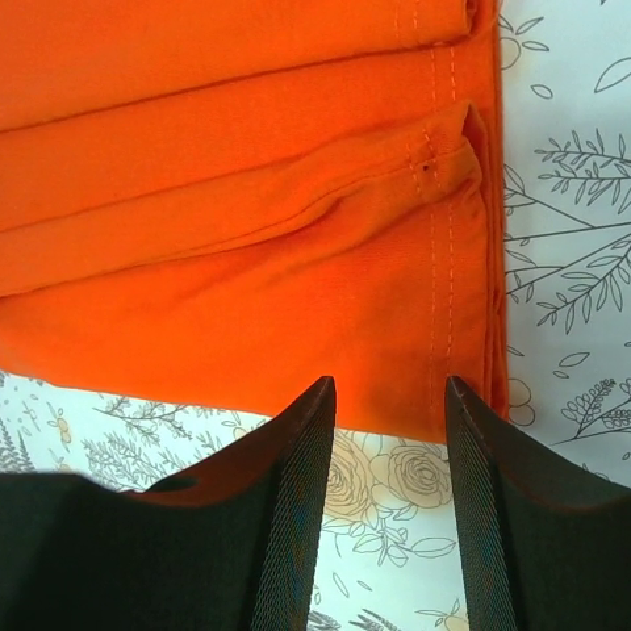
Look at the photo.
If the end effector travels 3 cm straight along where it's pointed, does it stop short of the orange cloth at (x=237, y=200)? Answer yes or no.

Yes.

Which direction and how far sideways to align the fingertips with the orange cloth at (x=237, y=200)? Report lengths in cm.

Left 5 cm.

